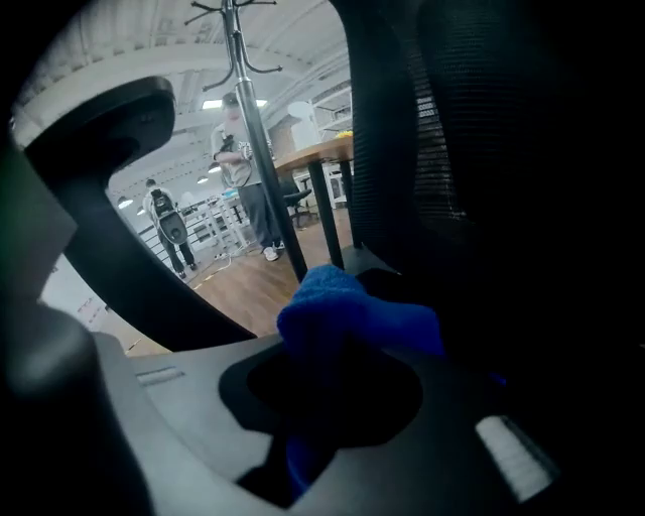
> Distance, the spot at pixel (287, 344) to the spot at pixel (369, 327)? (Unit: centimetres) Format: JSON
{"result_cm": 4.5}
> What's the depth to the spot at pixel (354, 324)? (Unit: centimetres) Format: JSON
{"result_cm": 7.9}
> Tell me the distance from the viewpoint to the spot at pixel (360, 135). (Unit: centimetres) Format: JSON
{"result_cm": 9.0}
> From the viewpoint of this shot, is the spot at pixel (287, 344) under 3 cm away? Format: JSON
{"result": false}
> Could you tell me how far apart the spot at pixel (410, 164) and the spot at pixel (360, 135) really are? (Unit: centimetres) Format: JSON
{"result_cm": 4.1}
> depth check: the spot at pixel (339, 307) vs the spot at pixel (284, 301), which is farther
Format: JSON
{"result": "spot at pixel (284, 301)"}
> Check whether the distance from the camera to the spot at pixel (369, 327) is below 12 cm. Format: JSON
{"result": true}
